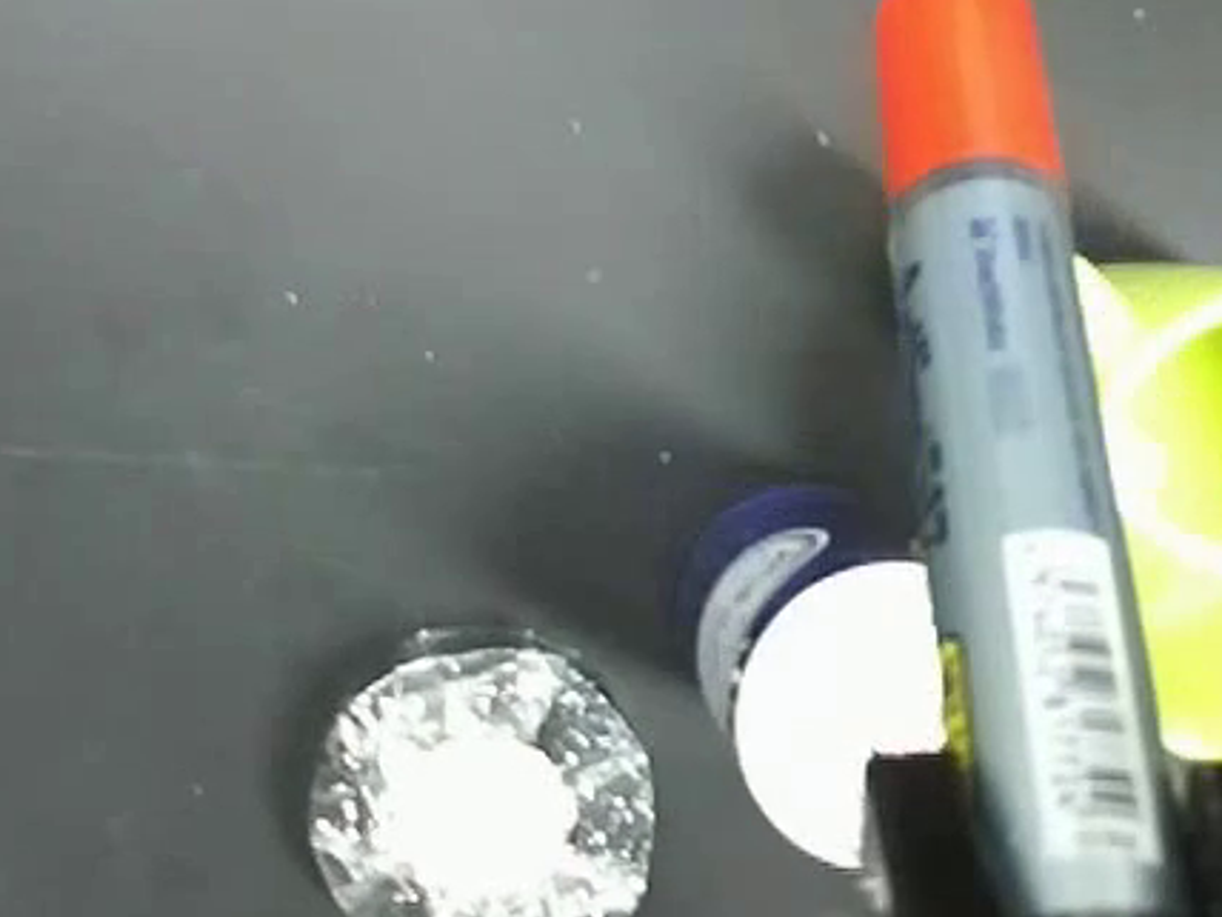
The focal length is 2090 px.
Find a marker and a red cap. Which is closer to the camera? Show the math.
Marker: at (1049, 695), depth: about 16.7 cm
Red cap: at (960, 44), depth: about 20.9 cm
Depths: 16.7 < 20.9
Closer: marker
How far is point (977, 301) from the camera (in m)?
0.190
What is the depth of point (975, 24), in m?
0.210
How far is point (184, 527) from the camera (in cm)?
43.0
